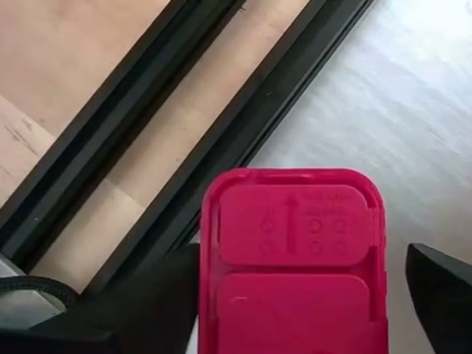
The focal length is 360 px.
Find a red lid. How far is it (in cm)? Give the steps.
Location: (294, 339)
Edge pixels: (200, 281), (385, 281)
Size in the image = 385 - 200 = 185 px
Real size ≈ 4.8 cm
Depth = focal length · real size / size in the image = 360 · 4.8 / 185 = 9.3 cm
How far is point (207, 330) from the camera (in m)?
0.092
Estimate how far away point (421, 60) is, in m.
0.178
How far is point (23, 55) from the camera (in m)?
0.181
